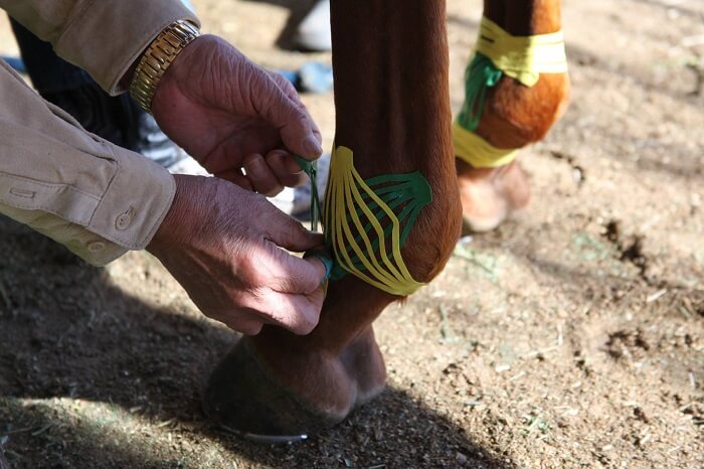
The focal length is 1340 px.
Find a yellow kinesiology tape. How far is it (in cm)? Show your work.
Pixel: (367, 219)
Edges: (348, 148), (390, 293)
Size in pixels = sqrt((390 - 348)**2 + (293 - 148)**2) = 151 px
Actual size ~ 9.4 cm
Depth = focal length * actual size / size in pixels = 1340 * 9.4 / 151 = 83.4 cm
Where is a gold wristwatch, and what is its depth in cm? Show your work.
Pixel: (159, 60)
Edges: (134, 99), (185, 21)
Size in pixels = sqrt((185 - 134)**2 + (99 - 21)**2) = 93 px
Actual size ~ 6.2 cm
Depth = focal length * actual size / size in pixels = 1340 * 6.2 / 93 = 89.3 cm
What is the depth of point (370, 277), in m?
0.849
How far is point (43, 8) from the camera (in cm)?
89.5
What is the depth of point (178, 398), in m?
0.949
